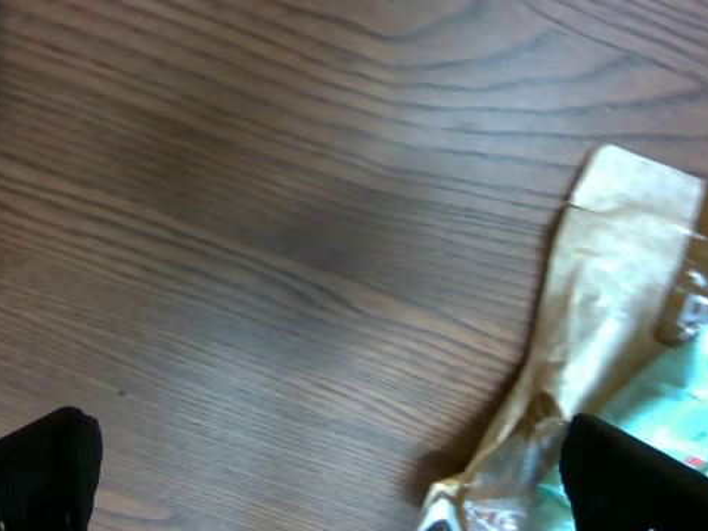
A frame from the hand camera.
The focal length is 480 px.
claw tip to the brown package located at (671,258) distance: 17.3cm
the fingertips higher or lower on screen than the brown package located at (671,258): lower
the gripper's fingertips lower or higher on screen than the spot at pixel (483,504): higher
